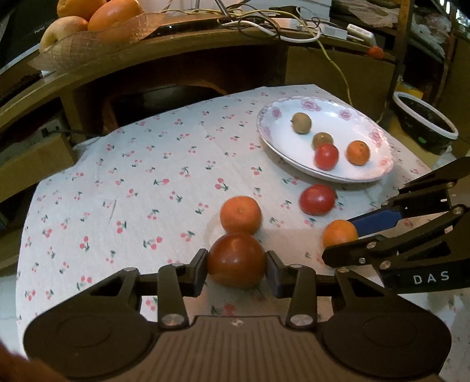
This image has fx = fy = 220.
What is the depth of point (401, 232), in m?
0.185
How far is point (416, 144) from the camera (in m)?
0.459
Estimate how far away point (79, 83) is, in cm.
22.0
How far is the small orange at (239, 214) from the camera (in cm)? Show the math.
Actual size ≈ 3.6 cm
Opposite edges: (219, 213), (262, 216)
Size in the image = √((262 - 219)² + (216 - 213)²) = 43 px
Distance = focal length · actual size / size in the image = 220 · 3.6 / 43 = 18.4 cm
